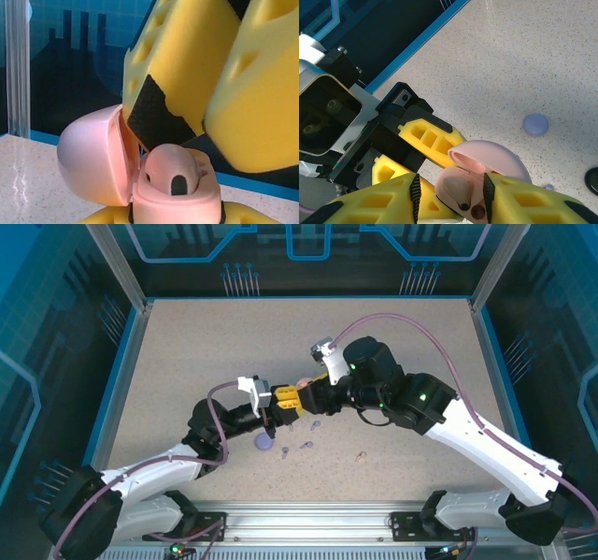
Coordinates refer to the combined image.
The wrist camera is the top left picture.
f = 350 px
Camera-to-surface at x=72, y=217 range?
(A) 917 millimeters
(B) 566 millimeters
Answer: B
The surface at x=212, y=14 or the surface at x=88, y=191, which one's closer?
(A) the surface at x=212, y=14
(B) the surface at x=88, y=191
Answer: B
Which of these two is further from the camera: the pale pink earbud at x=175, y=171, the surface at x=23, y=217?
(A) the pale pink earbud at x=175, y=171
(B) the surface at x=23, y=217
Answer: B
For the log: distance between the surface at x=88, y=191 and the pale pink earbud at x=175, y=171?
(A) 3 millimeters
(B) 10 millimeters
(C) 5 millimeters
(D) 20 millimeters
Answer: D
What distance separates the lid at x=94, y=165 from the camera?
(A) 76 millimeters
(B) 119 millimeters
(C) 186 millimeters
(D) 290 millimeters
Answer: A
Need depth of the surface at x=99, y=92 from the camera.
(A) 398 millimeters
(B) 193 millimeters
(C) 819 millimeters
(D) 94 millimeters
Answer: C
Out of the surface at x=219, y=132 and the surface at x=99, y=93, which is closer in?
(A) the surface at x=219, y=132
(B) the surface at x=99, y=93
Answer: A
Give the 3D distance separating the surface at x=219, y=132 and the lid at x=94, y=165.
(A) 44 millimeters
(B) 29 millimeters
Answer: B
